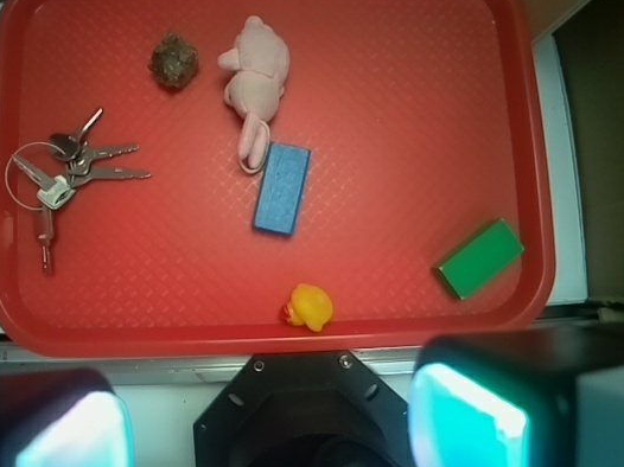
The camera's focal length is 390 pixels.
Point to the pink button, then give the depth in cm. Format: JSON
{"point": null, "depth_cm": null}
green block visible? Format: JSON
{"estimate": true}
